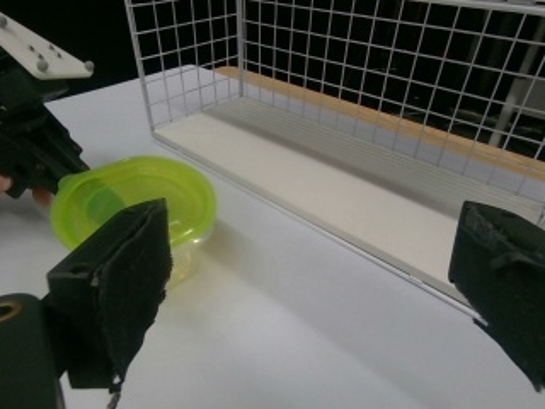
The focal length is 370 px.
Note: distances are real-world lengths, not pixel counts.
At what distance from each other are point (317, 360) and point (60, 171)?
23.2 cm

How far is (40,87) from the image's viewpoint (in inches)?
10.40

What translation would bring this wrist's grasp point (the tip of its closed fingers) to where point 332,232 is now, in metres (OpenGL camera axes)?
(0.042, -0.017, -0.203)

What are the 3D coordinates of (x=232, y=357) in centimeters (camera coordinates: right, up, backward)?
(-2.5, -9.4, -22.8)

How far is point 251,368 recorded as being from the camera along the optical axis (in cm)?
22.2

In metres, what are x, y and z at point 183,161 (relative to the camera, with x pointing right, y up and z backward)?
(-0.100, 0.049, -0.415)

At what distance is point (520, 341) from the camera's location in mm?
72

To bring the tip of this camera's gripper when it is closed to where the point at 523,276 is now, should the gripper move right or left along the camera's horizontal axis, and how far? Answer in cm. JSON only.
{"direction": "right", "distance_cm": 3.9}

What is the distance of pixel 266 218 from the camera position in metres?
0.34

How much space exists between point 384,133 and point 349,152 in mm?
52

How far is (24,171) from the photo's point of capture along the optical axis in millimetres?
273

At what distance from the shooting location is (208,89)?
0.59 metres

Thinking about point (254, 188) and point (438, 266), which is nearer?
point (438, 266)

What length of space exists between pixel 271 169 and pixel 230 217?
7.3 centimetres

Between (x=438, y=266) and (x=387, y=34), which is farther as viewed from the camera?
(x=387, y=34)

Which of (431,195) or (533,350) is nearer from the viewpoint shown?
(533,350)

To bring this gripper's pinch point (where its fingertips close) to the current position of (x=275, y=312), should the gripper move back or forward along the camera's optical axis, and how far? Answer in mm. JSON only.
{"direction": "forward", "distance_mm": 143}

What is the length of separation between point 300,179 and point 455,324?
0.18 meters

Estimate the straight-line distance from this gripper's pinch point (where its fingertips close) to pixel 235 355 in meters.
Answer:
0.15

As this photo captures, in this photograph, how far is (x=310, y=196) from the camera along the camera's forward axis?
0.34 m

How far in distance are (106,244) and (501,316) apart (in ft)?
0.27

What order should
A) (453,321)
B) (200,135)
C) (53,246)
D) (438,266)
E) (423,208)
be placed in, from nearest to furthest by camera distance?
(453,321) → (438,266) → (53,246) → (423,208) → (200,135)

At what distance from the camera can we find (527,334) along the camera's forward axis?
0.07 metres

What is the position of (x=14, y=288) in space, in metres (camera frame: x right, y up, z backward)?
(-0.187, -0.061, -0.267)

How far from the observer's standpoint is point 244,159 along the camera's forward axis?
0.40m

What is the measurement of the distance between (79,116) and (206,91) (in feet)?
0.62

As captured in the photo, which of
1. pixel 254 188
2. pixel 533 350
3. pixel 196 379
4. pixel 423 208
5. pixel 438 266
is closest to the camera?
pixel 533 350
